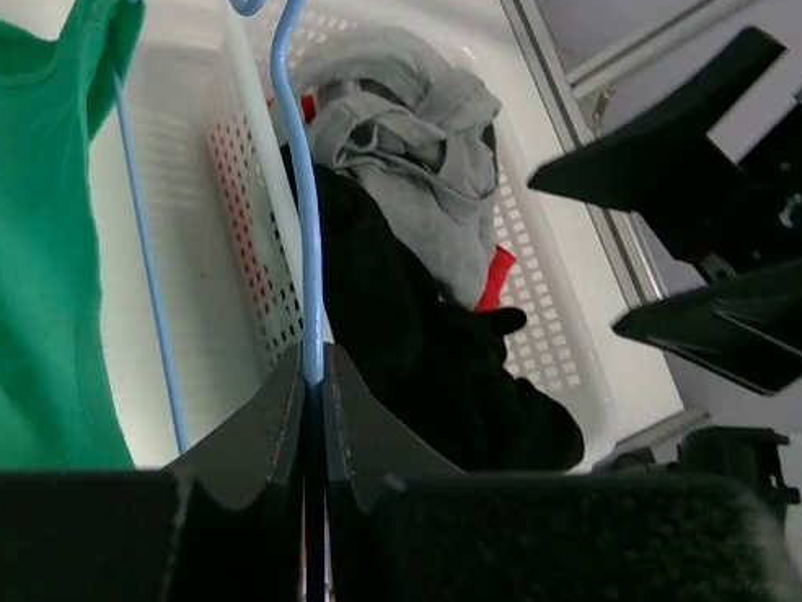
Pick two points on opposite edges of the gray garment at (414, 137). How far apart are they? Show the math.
Actual span ≈ 16.2 cm
Edges: (322, 44), (491, 216)
Span in the image = √((491 - 322)² + (216 - 44)²) = 241 px
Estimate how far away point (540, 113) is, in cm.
83.8
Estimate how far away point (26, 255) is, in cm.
33.4
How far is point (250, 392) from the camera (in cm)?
40.1
